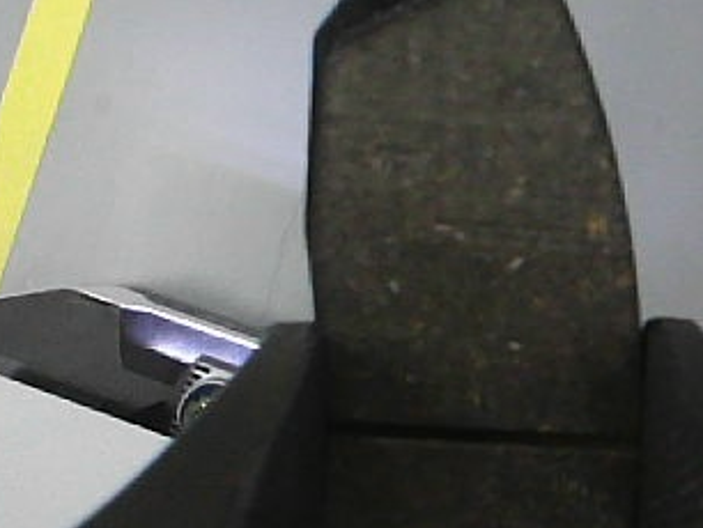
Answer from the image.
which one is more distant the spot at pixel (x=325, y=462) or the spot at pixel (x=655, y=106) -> The spot at pixel (x=655, y=106) lies farther out.
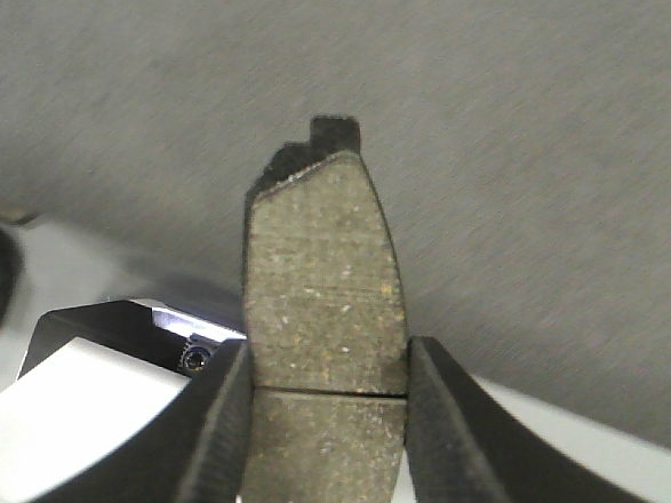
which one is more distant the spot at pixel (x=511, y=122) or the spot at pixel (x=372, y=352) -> The spot at pixel (x=511, y=122) lies farther out.
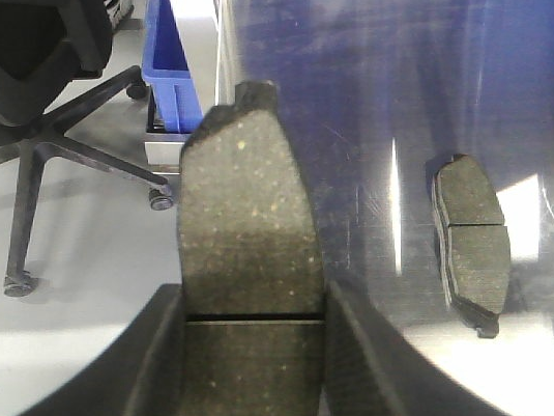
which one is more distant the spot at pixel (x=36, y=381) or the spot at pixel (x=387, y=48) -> The spot at pixel (x=36, y=381) lies farther out.
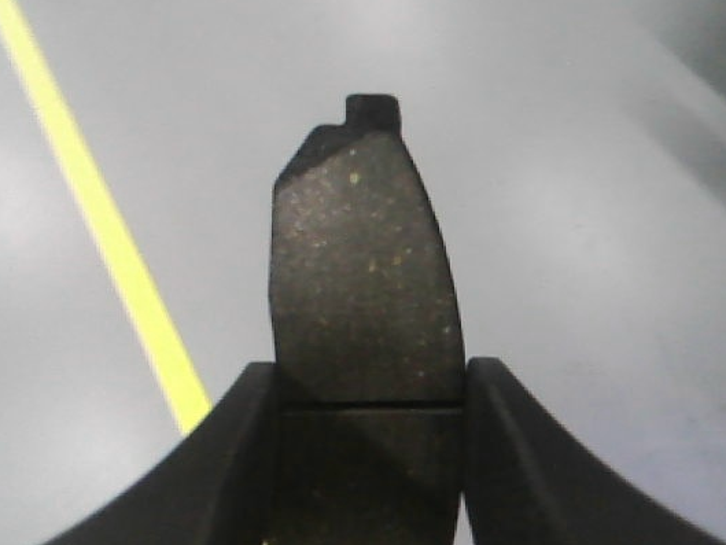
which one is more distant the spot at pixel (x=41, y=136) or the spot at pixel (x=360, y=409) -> The spot at pixel (x=41, y=136) lies farther out.
